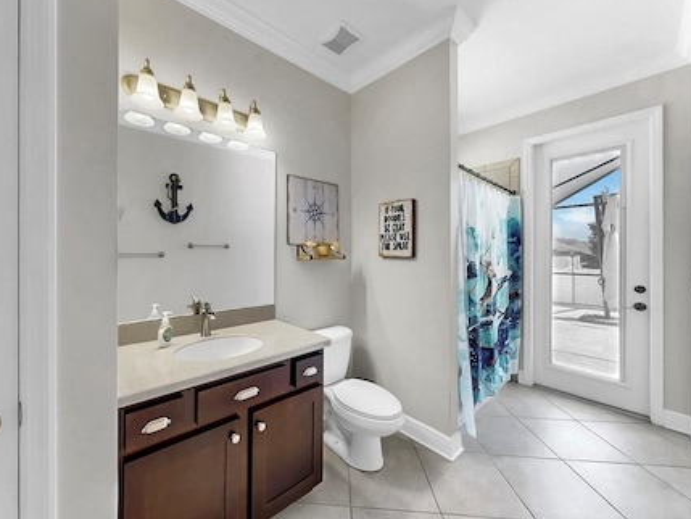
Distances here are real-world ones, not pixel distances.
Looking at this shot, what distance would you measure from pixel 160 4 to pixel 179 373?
5.84ft

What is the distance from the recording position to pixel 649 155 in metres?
2.49

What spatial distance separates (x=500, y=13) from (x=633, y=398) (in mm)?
2824

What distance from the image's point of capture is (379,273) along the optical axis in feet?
7.66

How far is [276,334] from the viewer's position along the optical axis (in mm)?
1677

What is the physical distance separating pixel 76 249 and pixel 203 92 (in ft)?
4.47

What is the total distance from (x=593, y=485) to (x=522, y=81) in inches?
108

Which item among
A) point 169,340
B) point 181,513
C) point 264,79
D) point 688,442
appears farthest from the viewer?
point 688,442

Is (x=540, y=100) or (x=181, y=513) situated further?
(x=540, y=100)

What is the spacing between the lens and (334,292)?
2.35 meters

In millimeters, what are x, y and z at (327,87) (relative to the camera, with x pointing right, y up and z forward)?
(-164, 1279, 2315)

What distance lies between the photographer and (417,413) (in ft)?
6.99

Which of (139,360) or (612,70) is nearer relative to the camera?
(139,360)

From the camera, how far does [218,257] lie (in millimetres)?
1720

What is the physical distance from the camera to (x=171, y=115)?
150cm

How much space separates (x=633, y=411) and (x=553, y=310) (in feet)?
2.76

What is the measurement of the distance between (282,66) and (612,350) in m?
3.25

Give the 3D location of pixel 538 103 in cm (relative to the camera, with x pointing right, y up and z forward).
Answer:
(163, 136, 292)

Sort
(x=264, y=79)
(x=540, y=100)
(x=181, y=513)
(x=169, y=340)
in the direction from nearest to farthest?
(x=181, y=513) < (x=169, y=340) < (x=264, y=79) < (x=540, y=100)

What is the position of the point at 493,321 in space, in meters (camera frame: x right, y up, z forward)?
(1.12, -0.48, 2.61)

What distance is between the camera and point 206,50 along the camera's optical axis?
1.65 metres

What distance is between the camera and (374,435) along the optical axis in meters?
1.77

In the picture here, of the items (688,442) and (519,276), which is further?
(519,276)
